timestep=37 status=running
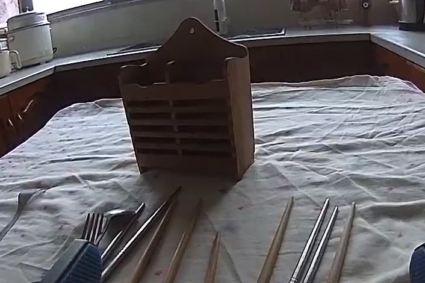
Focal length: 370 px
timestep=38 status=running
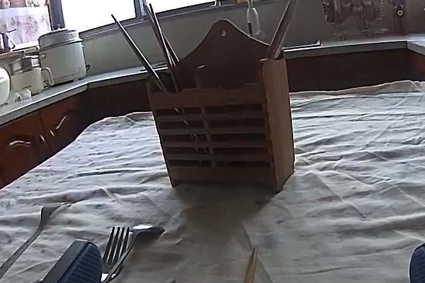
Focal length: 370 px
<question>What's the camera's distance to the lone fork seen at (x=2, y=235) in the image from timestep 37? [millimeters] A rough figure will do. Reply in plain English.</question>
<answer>Roughly 332 millimeters from the viewpoint.</answer>
